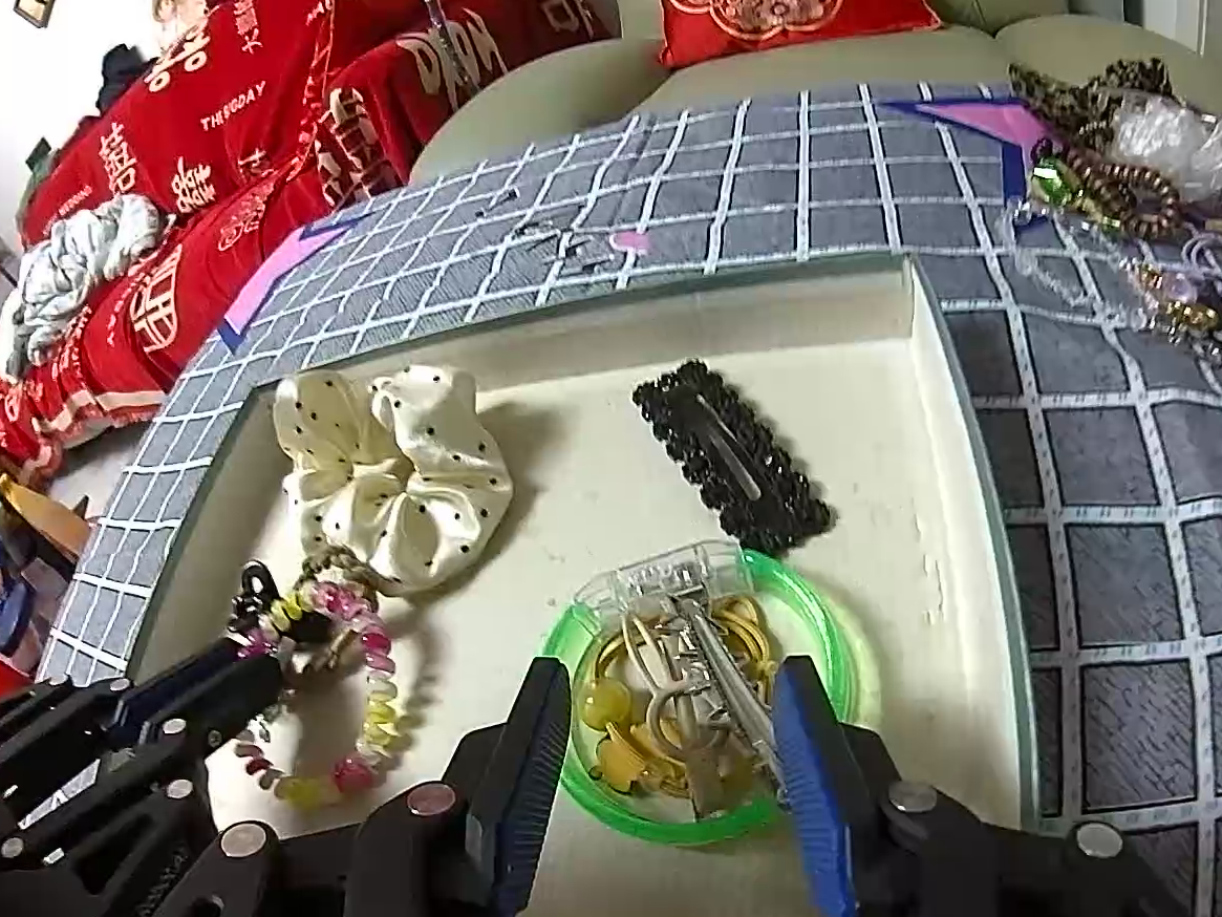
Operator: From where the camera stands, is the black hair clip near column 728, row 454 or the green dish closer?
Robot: The green dish
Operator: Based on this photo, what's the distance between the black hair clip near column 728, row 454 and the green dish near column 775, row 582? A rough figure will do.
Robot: 0.05 m
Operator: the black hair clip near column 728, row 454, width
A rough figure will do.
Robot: 0.03 m
